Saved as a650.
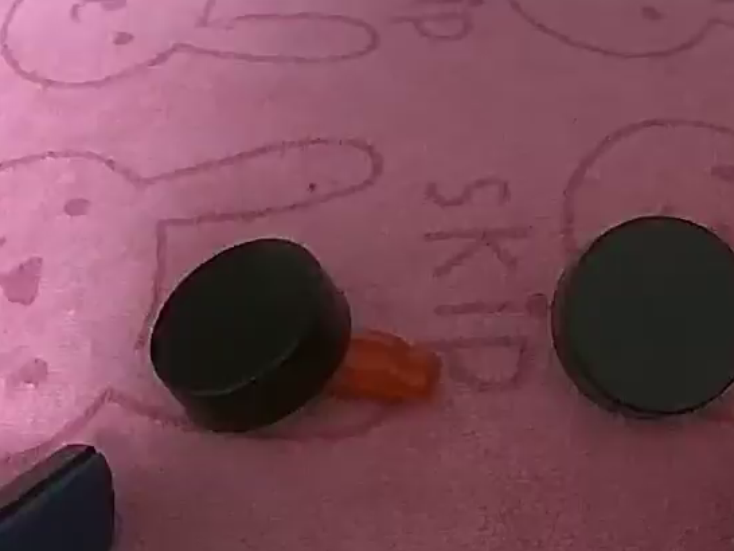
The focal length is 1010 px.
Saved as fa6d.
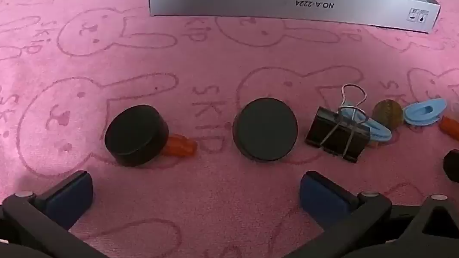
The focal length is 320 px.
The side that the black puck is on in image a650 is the left.
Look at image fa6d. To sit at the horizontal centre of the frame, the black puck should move right.
